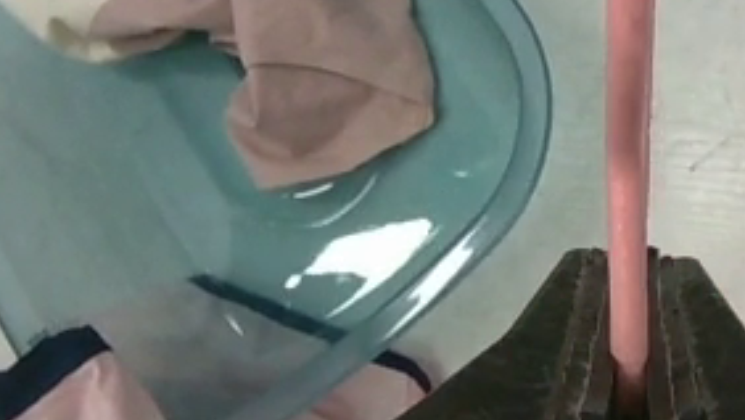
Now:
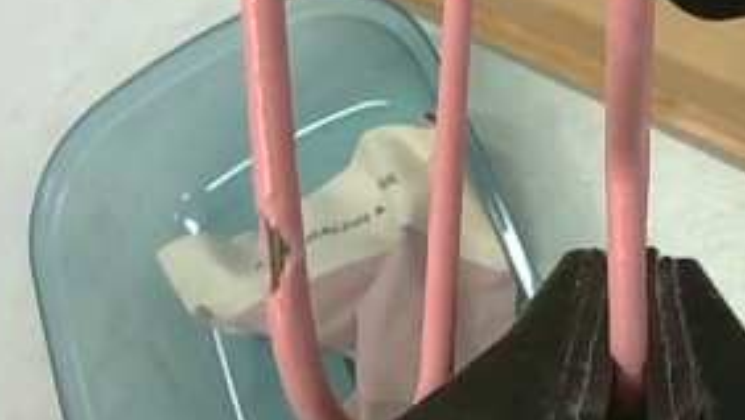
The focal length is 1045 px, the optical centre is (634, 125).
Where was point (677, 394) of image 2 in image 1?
on the gripper
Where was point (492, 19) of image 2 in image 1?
out of view
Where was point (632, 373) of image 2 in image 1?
on the gripper
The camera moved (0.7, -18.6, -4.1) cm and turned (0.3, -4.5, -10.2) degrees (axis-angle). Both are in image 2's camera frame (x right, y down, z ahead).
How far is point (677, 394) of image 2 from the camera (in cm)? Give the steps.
Match in image 1: it moves with the camera, so can't triangulate
Depth ≈ 8.9 cm
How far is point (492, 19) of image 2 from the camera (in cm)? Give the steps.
Match in image 1: out of view, so can't triangulate
Depth ≈ 54.3 cm
